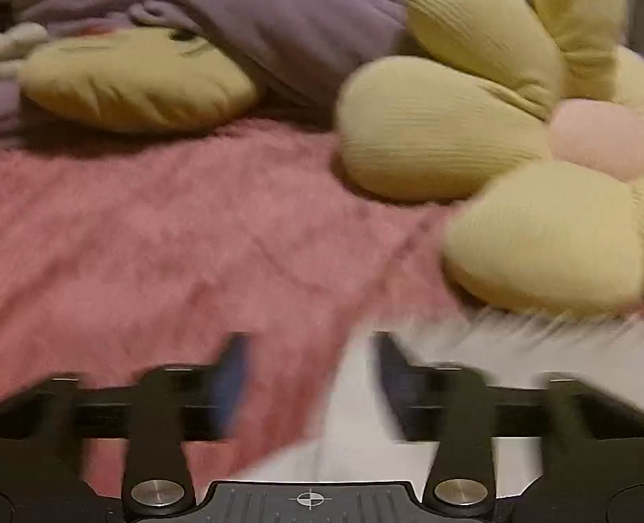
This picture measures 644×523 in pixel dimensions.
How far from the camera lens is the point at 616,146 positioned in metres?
0.435

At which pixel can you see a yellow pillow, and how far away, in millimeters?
[135, 89], 495 millimeters

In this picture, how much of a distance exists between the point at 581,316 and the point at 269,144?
357mm

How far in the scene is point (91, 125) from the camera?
20.61 inches

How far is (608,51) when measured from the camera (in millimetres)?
478

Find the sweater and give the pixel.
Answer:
(617,371)

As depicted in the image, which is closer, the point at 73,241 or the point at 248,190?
the point at 73,241

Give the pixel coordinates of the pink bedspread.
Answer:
(67, 247)

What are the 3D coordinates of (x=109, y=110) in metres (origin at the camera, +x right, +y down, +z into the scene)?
(-0.227, -0.159, 0.500)

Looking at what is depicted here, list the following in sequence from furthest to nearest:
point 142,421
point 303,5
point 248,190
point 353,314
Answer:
point 303,5 → point 248,190 → point 353,314 → point 142,421

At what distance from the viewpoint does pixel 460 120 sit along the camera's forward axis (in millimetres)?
426

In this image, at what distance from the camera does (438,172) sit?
1.397 feet

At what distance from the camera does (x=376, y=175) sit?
44.3cm

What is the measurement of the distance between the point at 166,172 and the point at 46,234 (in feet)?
0.456

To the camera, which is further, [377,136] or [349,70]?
[349,70]

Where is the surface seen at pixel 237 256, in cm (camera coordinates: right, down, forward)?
(-6.4, -0.4, 39.0)

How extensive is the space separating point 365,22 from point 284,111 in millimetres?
144

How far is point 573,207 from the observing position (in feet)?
1.076

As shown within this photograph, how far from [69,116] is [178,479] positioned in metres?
0.557

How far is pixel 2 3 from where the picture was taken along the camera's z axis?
0.667m

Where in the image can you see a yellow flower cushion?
[583, 178]
